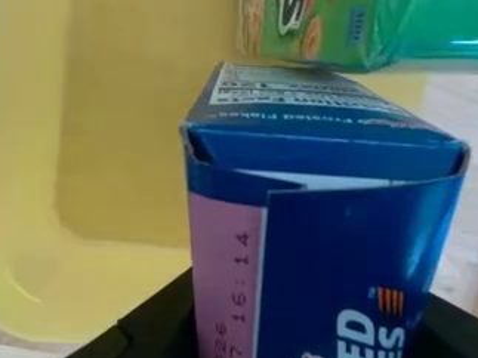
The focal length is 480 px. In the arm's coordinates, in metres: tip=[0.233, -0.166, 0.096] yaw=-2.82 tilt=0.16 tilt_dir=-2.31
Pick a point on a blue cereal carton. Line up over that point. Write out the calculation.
Blue cereal carton: pixel (323, 296)
Where the gripper would land: (293, 286)
Offset right in the picture ≈ -0.005 m (measured in the arm's xy plane; from this camera angle, the point appears right of the landing spot)
Offset up in the picture ≈ 0.016 m (measured in the arm's xy plane; from this camera angle, the point appears below the landing spot)
Picture right, in the arm's axes = (cos(yaw), sin(yaw)) = (cos(-2.82), sin(-2.82)) = (-0.949, -0.316)
Picture up, in the arm's axes = (-sin(yaw), cos(yaw)) = (0.316, -0.949)
Move = offset right × picture right + offset up × picture up = -0.005 × (-0.949, -0.316) + 0.016 × (0.316, -0.949) = (0.010, -0.014) m
New position = tip + move = (0.233, -0.166) + (0.010, -0.014) = (0.243, -0.180) m
Distance to move = √(0.010² + (-0.014)²) = 0.017 m
Already lined up (within 0.02 m)? 0.017 < 0.02, so yes
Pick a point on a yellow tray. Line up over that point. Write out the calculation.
Yellow tray: pixel (95, 163)
Where the gripper would land: (293, 286)
Offset right in the picture ≈ -0.059 m
Offset up in the picture ≈ 0.008 m
Picture right, in the arm's axes = (cos(yaw), sin(yaw)) = (cos(-2.82), sin(-2.82)) = (-0.949, -0.316)
Picture up, in the arm's axes = (-sin(yaw), cos(yaw)) = (0.316, -0.949)
Move = offset right × picture right + offset up × picture up = -0.059 × (-0.949, -0.316) + 0.008 × (0.316, -0.949) = (0.059, 0.011) m
New position = tip + move = (0.233, -0.166) + (0.059, 0.011) = (0.292, -0.155) m
Distance to move = √(0.059² + 0.011²) = 0.060 m
Already lined up (within 0.02 m)? 0.060 ≥ 0.02, so no
